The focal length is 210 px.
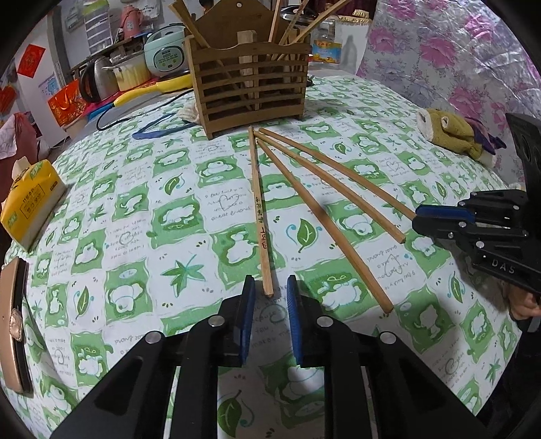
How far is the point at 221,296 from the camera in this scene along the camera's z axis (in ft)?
0.400

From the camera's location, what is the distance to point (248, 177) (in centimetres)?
18.7

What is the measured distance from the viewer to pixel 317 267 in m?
0.134

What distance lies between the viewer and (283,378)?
92 mm

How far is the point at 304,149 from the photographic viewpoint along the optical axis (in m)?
0.212

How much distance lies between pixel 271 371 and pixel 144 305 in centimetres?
9.1

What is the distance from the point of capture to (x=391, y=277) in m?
0.129

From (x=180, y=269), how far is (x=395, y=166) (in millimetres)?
241

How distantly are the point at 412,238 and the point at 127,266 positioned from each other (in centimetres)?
23.2

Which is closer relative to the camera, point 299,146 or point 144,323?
point 144,323

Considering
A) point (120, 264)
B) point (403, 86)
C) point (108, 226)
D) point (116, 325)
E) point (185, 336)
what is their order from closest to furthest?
point (185, 336) → point (116, 325) → point (120, 264) → point (108, 226) → point (403, 86)

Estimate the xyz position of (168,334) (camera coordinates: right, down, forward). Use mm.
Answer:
(-63, 63, 104)

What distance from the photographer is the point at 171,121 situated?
0.276 metres

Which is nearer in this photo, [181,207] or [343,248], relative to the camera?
[343,248]

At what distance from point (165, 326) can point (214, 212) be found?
0.094 m

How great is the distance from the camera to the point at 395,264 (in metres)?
0.134

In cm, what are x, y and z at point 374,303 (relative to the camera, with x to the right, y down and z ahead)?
(6.7, 4.8, 11.7)
